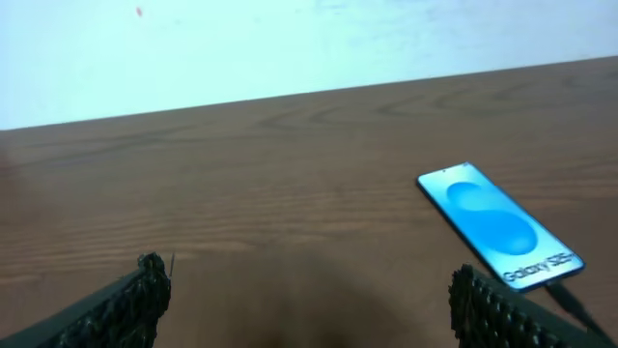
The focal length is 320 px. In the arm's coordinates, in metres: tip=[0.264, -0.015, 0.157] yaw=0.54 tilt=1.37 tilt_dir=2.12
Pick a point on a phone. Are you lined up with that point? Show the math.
Phone: at (528, 259)
Going straight down, the gripper lands: below the picture
Offset right in the picture ~ 0.177 m
Offset up in the picture ~ 0.113 m
Picture right, in the arm's axes = (cos(yaw), sin(yaw)) = (cos(0.54), sin(0.54)) = (0.858, 0.514)
Picture up, in the arm's axes = (-sin(yaw), cos(yaw)) = (-0.514, 0.858)
Move = offset right * picture right + offset up * picture up = 0.177 * (0.858, 0.514) + 0.113 * (-0.514, 0.858) = (0.094, 0.188) m
Target = tip + move = (0.264, -0.015) + (0.094, 0.188) = (0.358, 0.173) m
Length of the move = sqrt(0.094**2 + 0.188**2) = 0.210 m
Lined up (within 0.02 m)? 0.210 >= 0.02, so no
